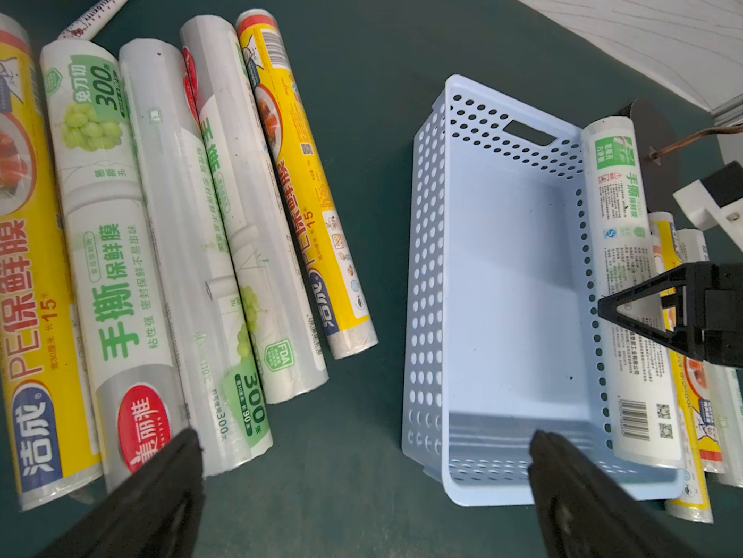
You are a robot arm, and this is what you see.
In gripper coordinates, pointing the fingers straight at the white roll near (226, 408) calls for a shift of 3.7 in left and 3.8 in down.
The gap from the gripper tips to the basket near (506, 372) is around 12.4 in.
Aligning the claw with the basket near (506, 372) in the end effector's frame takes 5.4 in right and 7.1 in down.
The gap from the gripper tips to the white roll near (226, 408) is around 6.5 in.
